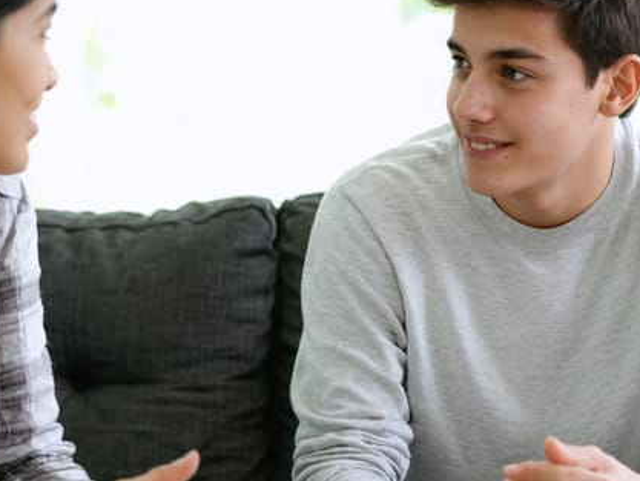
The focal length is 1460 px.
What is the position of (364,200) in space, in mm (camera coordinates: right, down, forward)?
(56, -50, 1842)

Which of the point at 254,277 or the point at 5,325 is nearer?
the point at 5,325

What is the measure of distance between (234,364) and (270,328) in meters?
0.09

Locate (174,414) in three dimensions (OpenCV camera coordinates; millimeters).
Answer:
(-210, 249, 2099)

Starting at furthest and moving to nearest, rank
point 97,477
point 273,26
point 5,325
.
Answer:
point 273,26, point 97,477, point 5,325

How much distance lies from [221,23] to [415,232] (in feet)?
3.89

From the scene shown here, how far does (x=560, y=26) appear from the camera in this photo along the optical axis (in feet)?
5.82

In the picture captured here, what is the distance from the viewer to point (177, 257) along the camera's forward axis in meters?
2.16

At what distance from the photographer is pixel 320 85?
2.90 meters

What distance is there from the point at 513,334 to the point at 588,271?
13 cm

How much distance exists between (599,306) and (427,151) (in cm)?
31

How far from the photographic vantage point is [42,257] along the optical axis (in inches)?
85.9

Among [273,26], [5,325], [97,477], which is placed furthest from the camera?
[273,26]

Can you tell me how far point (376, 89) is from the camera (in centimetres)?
290

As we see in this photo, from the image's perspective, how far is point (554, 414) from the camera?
178 centimetres

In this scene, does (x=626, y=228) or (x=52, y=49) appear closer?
(x=626, y=228)

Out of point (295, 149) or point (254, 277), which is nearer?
point (254, 277)

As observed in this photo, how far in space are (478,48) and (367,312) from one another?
35 centimetres

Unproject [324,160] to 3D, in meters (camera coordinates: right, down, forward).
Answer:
(0.01, -0.16, 2.90)

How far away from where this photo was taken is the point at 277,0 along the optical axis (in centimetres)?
289

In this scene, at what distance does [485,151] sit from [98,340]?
27.0 inches

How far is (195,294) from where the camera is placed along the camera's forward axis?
214 centimetres

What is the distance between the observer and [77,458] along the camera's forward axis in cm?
207
